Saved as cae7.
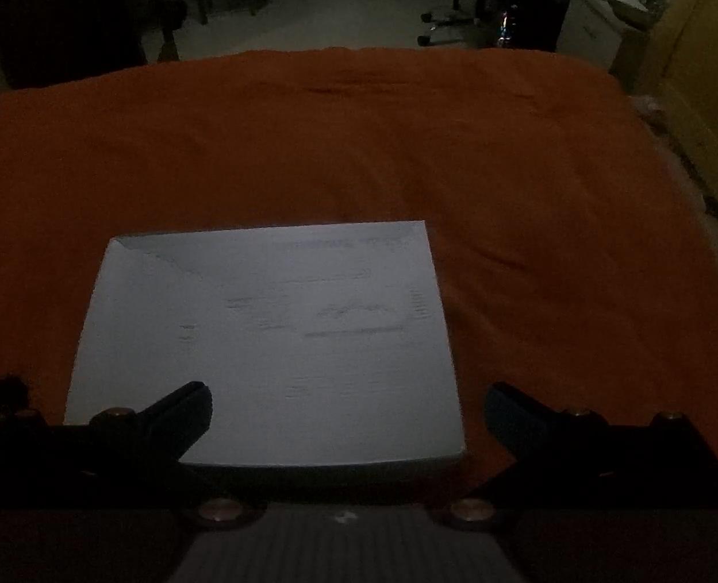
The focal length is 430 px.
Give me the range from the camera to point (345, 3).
About 2.37 m.
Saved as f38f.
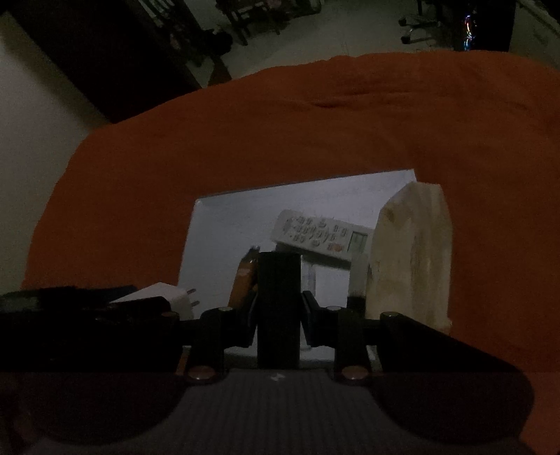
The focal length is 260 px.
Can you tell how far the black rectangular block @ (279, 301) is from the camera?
About 0.13 m.
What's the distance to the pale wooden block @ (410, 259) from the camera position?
About 0.22 m.
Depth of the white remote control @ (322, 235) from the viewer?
About 0.29 m.
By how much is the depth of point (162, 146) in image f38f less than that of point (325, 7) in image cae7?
1.81 m.
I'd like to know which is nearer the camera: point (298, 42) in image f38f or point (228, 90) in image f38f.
Point (228, 90) in image f38f.
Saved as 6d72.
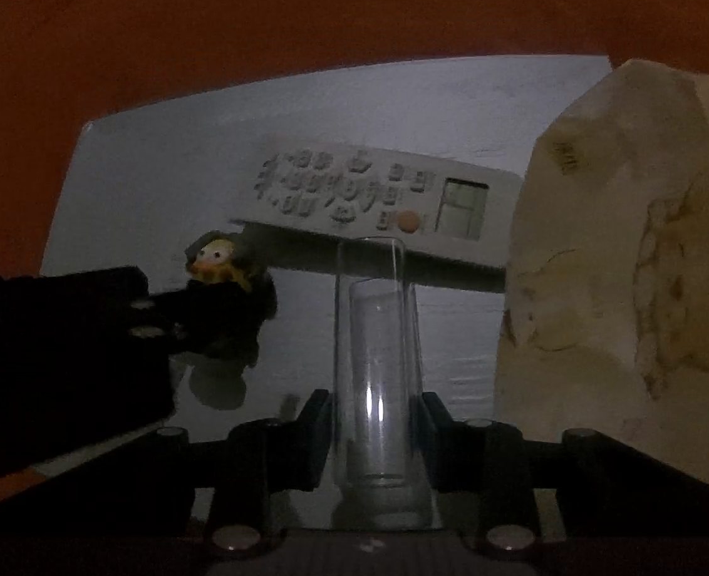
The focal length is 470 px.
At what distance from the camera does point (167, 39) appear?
About 0.30 m.
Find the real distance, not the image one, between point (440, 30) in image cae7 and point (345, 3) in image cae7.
About 0.71 m.
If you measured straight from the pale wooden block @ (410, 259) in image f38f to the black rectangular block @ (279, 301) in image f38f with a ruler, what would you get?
About 0.14 m.
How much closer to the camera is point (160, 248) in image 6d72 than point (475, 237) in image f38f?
0.04 m.
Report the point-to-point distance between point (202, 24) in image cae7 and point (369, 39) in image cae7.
About 1.15 m.
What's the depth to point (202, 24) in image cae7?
About 2.28 m.
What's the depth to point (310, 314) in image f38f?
About 0.11 m.
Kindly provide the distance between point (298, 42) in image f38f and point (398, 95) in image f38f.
About 1.74 m.
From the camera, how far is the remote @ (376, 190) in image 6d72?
About 0.18 m.
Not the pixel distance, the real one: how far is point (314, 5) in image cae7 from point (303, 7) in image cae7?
About 0.07 m.
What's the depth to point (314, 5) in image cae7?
About 2.36 m.
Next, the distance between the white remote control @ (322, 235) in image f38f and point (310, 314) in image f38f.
About 0.19 m.
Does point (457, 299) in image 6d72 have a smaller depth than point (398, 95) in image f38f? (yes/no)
Yes.
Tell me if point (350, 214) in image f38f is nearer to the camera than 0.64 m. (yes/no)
Yes.
